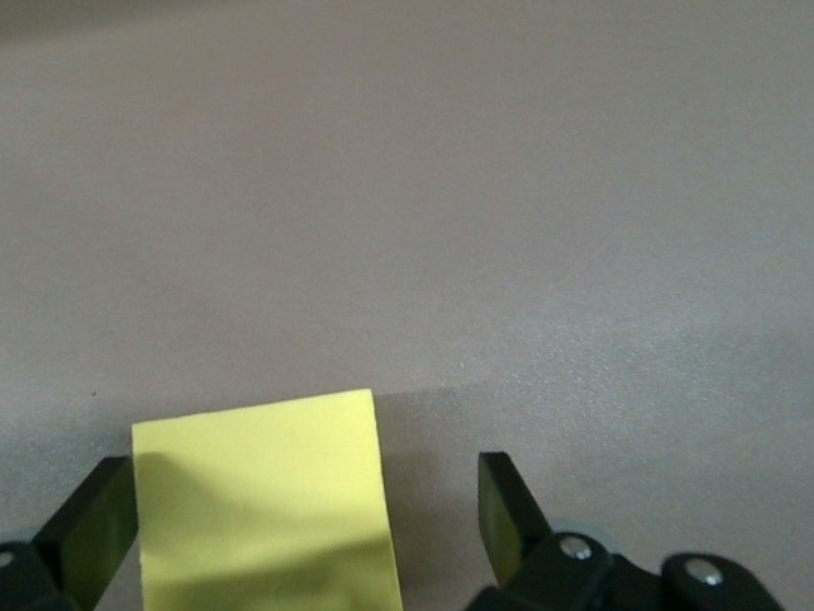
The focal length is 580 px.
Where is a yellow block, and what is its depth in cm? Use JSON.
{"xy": [261, 498], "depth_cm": 14.5}
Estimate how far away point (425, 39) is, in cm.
25.0
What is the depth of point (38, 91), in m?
0.251
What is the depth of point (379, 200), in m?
0.231
